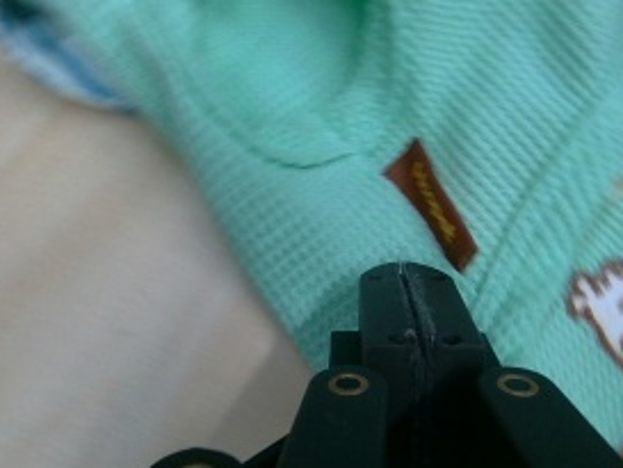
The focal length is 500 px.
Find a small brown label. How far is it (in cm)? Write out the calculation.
Pixel: (430, 204)
Opposite edges: (402, 157), (463, 269)
Size in the image = √((463 − 402)² + (269 − 157)²) = 128 px
Real size ≈ 2.7 cm
Depth = focal length × real size ÷ size in the image = 500 × 2.7 ÷ 128 = 10.5 cm
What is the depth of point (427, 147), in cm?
10.4
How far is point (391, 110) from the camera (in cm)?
10.8
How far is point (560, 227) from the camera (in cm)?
10.0
